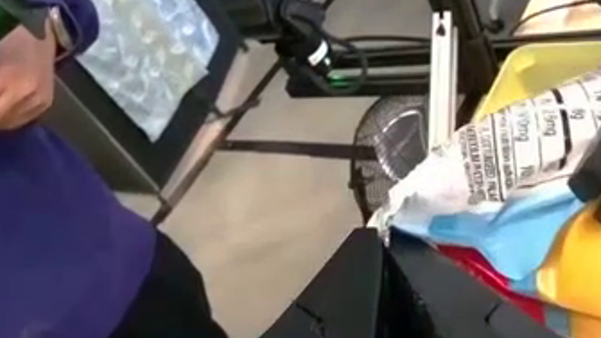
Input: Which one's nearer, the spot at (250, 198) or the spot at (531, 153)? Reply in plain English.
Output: The spot at (531, 153).
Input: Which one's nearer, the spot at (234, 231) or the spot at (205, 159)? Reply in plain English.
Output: The spot at (234, 231).
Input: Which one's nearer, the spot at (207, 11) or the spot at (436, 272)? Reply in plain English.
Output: The spot at (436, 272).
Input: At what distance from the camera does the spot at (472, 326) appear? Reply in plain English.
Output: The depth is 0.07 m.
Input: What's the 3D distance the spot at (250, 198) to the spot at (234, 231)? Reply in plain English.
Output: Estimated: 0.15 m.
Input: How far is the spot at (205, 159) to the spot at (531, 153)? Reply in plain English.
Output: My estimate is 2.51 m.
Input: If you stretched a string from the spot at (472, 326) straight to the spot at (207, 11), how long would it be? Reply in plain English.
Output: It's about 2.96 m.
